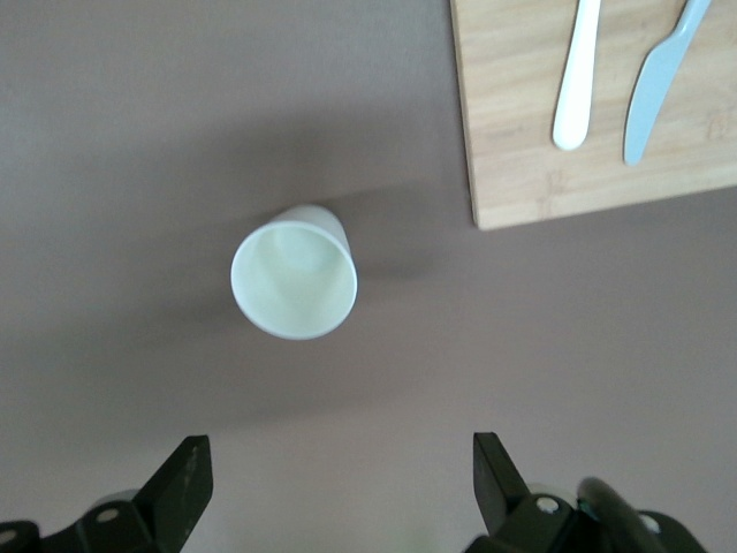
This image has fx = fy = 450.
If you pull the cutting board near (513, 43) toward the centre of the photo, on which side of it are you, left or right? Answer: left
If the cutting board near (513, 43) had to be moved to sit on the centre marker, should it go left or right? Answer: left
